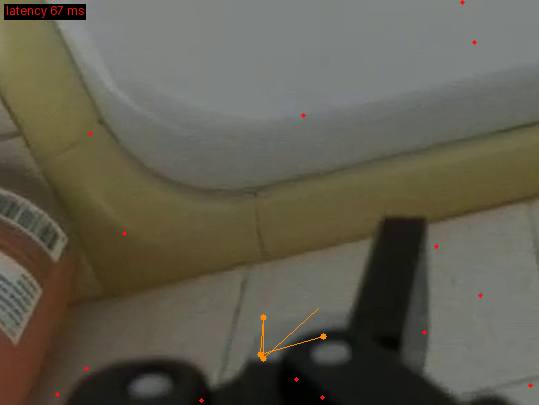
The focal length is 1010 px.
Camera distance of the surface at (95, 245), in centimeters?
About 38.8 cm

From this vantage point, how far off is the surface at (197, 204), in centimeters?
About 39.0 cm

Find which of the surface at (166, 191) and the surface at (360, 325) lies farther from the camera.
The surface at (166, 191)

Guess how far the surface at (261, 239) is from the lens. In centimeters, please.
About 39.0 cm

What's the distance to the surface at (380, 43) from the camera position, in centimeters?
About 38.7 cm

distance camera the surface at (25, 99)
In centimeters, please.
About 36.6 cm

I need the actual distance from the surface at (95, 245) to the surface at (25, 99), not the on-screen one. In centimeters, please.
About 5.8 cm

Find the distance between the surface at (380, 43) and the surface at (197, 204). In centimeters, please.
About 9.2 cm

